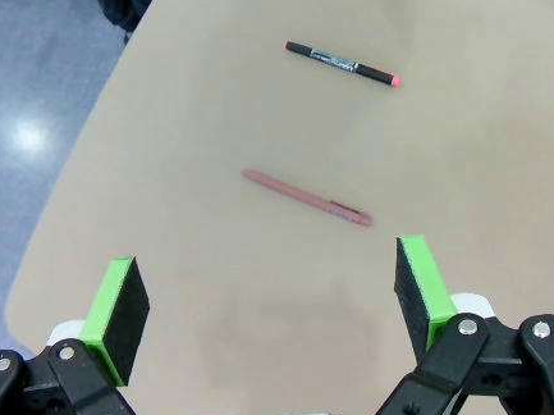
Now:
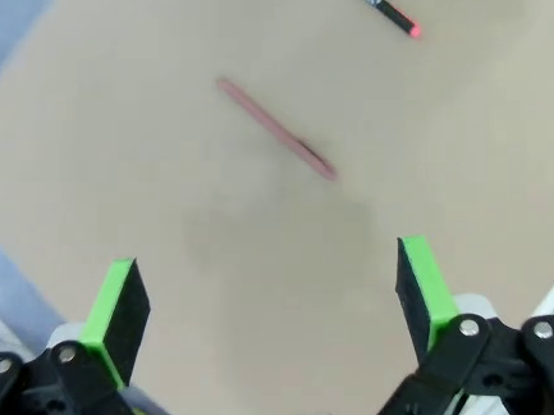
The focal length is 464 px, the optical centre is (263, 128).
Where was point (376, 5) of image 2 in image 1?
[355, 70]
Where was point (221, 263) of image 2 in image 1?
[292, 333]
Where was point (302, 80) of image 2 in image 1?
[314, 151]
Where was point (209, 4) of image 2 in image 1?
[215, 113]
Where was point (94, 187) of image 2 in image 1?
[152, 301]
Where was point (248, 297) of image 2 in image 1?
[327, 357]
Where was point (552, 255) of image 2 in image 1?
out of view
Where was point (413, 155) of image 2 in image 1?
[430, 181]
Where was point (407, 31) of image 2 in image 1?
[388, 83]
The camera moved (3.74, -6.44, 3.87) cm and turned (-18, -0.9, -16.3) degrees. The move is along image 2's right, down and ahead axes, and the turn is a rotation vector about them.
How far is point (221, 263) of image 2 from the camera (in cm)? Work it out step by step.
Match in image 1: (292, 333)
Lens distortion: too large to triangulate
Estimated depth ≈ 42.3 cm
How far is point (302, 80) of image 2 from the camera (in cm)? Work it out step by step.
Match in image 1: (314, 151)
Lens distortion: small
Without the rotation = (314, 151) rotated by (18, 0.9, 16.3) degrees = (335, 19)
Shift in y = 19 − 80 = -61 px
Pixels from centre = 19 − 128 = -109 px
Depth = (focal length × move down − pixels from centre × move ahead) ÷ shift = (464 × (-6.44) − (-109) × 3.87) ÷ (-61) = (-2988.16 − (-421.83)) ÷ (-61) = -2566.33 ÷ (-61) = 42.1 cm
